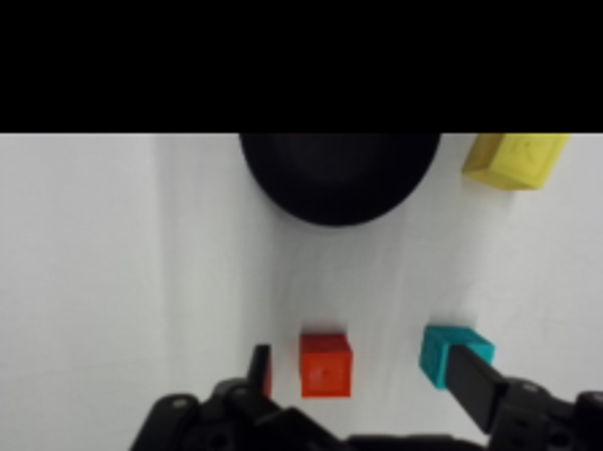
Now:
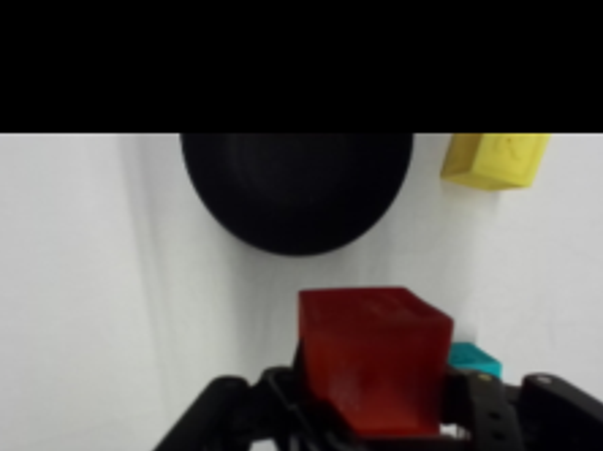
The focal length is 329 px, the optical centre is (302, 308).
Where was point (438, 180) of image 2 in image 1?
[459, 175]
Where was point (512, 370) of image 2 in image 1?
[504, 357]
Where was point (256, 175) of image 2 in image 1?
[297, 151]
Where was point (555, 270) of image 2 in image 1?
[556, 270]
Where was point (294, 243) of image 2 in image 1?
[324, 214]
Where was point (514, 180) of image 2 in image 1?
[527, 181]
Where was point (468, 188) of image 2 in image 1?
[486, 185]
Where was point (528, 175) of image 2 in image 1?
[540, 178]
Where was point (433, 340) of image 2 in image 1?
moved
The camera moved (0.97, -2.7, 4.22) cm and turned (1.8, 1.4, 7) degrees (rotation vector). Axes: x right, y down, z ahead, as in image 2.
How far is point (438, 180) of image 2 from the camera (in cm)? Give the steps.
Same point in image 1: (459, 175)
Lens distortion: small
Without the rotation = (459, 175) rotated by (-1.8, -1.4, -7) degrees = (431, 171)
Disparity in y = 171 − 180 = -9 px, too small to triangulate
Depth by eye ≈ 32.5 cm
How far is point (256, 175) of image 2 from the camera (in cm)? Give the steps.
Same point in image 1: (297, 151)
Lens distortion: small
Without the rotation = (297, 151) rotated by (-1.8, -1.4, -7) degrees = (271, 166)
Disparity in x = 271 − 256 = 15 px
Pixels from centre = 271 − 302 = -31 px
Depth = (focal length × move right − pixels from centre × move ahead) ÷ disparity = (329 × 0.97 − (-31) × 4.22) ÷ 15 = (319.13 − (-130.82)) ÷ 15 = 449.95 ÷ 15 = 30.0 cm
